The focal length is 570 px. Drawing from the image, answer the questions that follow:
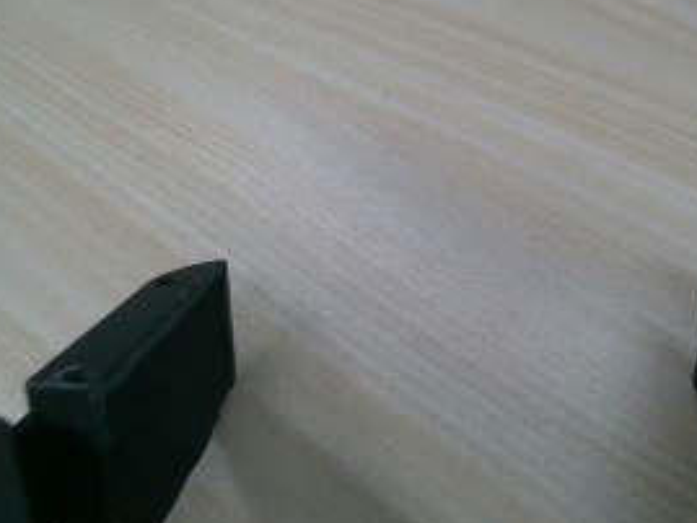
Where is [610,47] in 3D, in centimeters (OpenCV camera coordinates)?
(6.6, -5.4, 13.5)

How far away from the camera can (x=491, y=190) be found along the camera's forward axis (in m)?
0.12

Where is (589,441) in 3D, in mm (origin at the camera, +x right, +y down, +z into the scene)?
(42, 32, 95)

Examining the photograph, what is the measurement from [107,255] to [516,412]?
87 millimetres

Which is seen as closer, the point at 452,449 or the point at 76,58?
the point at 452,449

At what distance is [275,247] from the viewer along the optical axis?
11.8 cm

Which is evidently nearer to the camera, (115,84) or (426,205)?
(426,205)

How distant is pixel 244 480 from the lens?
99mm

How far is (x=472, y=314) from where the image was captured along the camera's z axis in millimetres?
107

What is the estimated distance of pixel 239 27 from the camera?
0.15 m

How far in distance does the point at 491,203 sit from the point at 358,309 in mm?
36

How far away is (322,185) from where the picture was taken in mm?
124

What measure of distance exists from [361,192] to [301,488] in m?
0.06

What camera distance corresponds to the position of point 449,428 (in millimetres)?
99

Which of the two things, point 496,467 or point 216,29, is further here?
point 216,29

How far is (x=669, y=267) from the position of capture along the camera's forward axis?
0.11m

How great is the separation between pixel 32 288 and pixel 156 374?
6.8 centimetres

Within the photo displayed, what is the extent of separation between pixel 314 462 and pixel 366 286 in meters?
0.03

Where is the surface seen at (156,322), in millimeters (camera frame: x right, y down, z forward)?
(-22, 7, 68)

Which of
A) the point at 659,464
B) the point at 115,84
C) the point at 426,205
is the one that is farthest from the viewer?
the point at 115,84

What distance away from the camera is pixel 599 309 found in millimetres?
105

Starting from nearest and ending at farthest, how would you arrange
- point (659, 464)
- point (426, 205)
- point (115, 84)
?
point (659, 464) < point (426, 205) < point (115, 84)

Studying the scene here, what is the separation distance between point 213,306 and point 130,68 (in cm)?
9.1
